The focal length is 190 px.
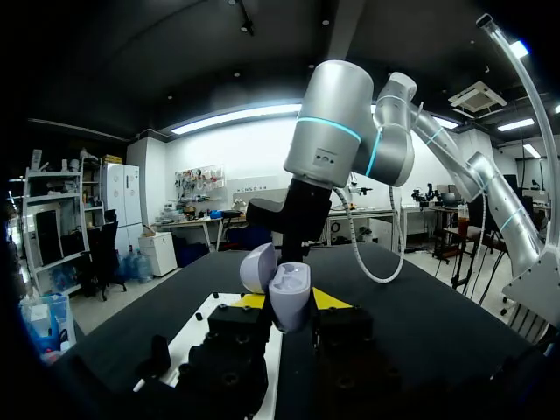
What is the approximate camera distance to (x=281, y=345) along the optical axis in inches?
8.29

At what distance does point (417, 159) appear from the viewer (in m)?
2.934

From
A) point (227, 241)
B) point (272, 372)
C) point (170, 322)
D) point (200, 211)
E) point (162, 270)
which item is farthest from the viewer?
point (200, 211)

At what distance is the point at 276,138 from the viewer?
121.05 inches

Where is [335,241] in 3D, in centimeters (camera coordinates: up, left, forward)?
(-33.0, -67.4, 286.4)

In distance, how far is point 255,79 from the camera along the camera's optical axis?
8.035 ft

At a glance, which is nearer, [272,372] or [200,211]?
[272,372]

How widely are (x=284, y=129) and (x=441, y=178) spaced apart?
11.147ft

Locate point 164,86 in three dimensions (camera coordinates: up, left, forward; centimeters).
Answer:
(248.8, 237.3, 209.9)

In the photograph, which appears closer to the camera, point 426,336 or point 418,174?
point 426,336

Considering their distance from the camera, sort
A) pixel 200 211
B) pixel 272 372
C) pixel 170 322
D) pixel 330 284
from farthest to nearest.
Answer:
pixel 200 211 > pixel 330 284 > pixel 170 322 > pixel 272 372

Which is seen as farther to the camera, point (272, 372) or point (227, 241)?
point (227, 241)

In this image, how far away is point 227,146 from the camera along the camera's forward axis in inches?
122.41

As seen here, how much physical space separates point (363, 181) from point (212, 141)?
9.583 ft

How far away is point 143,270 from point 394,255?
2833mm

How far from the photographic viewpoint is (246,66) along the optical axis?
2178 millimetres

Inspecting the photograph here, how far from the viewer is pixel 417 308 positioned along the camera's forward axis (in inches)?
9.41

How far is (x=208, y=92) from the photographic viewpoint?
2.479 metres

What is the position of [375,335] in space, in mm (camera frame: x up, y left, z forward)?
(-164, -117, 205)

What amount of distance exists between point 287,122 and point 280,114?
0.228 meters

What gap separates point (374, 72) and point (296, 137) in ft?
11.594

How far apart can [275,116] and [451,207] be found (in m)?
3.419

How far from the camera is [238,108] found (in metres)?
2.593
